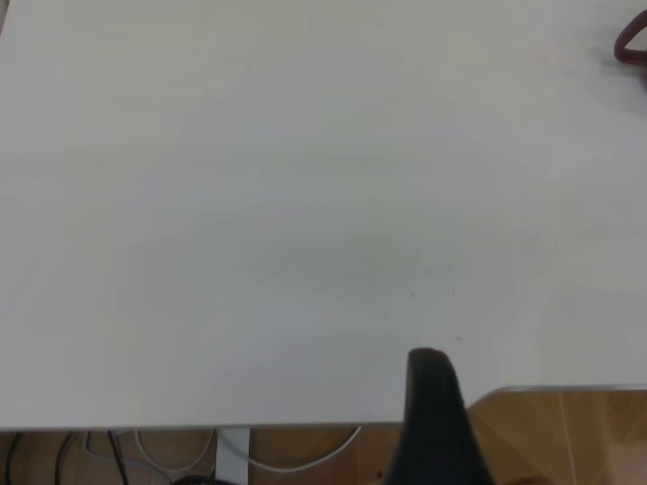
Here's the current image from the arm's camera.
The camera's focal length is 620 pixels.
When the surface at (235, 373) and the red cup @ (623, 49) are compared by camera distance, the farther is the red cup @ (623, 49).
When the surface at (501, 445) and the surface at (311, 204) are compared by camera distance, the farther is the surface at (501, 445).
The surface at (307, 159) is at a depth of 54.1cm.
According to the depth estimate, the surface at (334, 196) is 52.6cm from the camera.
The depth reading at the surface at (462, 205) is 52.1cm.
